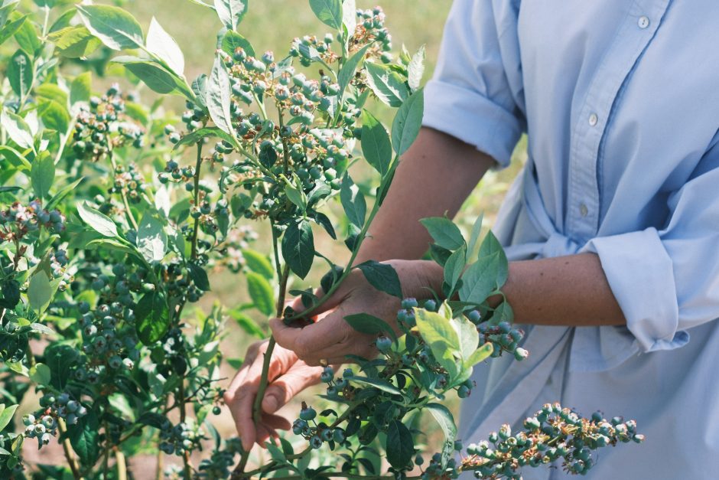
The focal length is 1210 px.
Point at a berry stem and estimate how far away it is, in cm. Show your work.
Pixel: (196, 201)
Opposite edges: (193, 258), (200, 142)
Apparent span = sqrt((200 - 193)^2 + (258 - 142)^2) = 116 px
Real span: about 11.9 cm
Depth = focal length * real span / apparent span = 1210 * 11.9 / 116 = 124.1 cm
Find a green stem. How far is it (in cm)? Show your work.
Pixel: (354, 251)
Opposite edges: (297, 318), (398, 159)
Apparent span = sqrt((398 - 297)^2 + (318 - 159)^2) = 188 px
Real span: about 17.8 cm
Depth = focal length * real span / apparent span = 1210 * 17.8 / 188 = 114.6 cm
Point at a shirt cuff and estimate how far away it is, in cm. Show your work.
Pixel: (642, 286)
Opposite edges: (621, 234), (670, 349)
Apparent span = sqrt((670 - 621)^2 + (349 - 234)^2) = 125 px
Real span: about 13.2 cm
Depth = focal length * real span / apparent span = 1210 * 13.2 / 125 = 127.8 cm
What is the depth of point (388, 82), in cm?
112.3
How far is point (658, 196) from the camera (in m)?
1.371
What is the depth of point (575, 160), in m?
1.405
